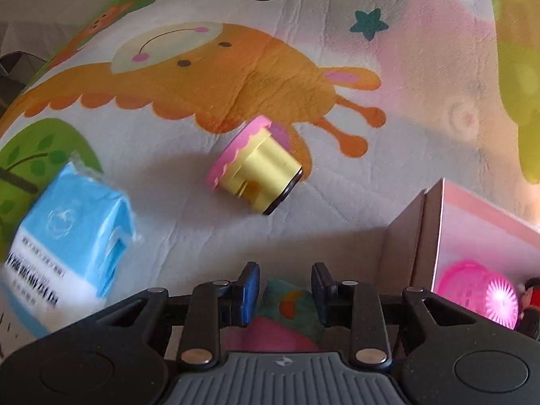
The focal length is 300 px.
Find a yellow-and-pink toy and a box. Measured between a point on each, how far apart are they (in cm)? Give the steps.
Yellow-and-pink toy: pixel (254, 168), depth ≈ 16.6 cm
Box: pixel (448, 225), depth ≈ 17.2 cm
Offset in the image plane ≈ 12.9 cm
Depth offset = 17.2 − 16.6 = 0.6 cm
Straight-line distance = √(offset in the image plane² + depth offset²) = √(12.9² + 0.6²) = 12.9 cm
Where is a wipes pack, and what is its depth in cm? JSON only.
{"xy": [56, 275], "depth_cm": 11.6}
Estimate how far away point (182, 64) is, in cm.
26.2
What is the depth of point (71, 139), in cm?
20.2
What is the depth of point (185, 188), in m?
0.198
